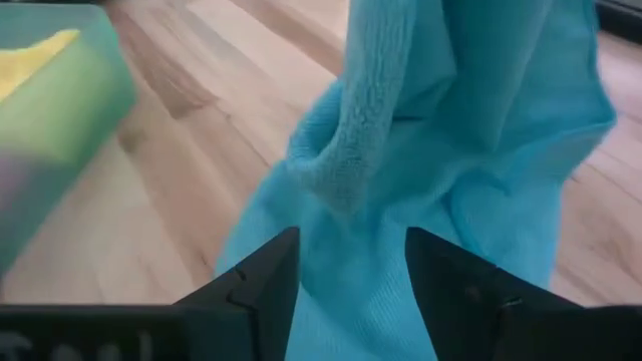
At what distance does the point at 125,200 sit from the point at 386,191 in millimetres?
171

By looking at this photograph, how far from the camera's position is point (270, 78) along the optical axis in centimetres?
28.7

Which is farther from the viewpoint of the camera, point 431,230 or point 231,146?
point 231,146

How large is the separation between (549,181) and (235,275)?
0.624 feet

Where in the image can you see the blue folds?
(431, 150)

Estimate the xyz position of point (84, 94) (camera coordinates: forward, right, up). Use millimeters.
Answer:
(230, -169, 62)

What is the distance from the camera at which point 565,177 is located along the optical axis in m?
0.19

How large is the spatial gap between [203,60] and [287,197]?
0.19m

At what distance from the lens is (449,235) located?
7.11 inches

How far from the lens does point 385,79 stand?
0.10m

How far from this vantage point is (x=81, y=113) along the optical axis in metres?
0.23

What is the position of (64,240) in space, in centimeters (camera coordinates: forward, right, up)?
(20.0, -15.9, -3.6)

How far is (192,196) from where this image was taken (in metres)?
0.21

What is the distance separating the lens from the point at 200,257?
0.19 metres

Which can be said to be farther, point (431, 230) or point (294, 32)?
point (294, 32)

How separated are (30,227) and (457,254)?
0.806 feet

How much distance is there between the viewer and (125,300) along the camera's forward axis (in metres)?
0.17

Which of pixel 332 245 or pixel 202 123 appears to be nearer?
pixel 332 245
